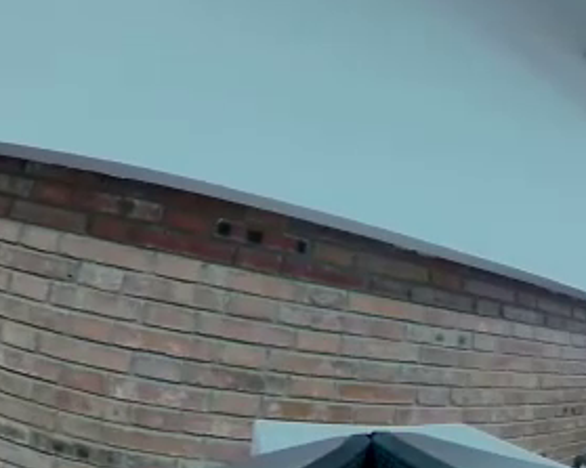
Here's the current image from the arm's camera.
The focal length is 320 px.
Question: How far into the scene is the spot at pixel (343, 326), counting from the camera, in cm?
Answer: About 78.7 centimeters

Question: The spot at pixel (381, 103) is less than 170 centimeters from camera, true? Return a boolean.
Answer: True

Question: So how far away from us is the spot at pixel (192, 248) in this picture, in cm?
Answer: About 77.3 centimeters

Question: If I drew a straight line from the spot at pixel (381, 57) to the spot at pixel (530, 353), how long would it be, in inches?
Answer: About 43.8 inches

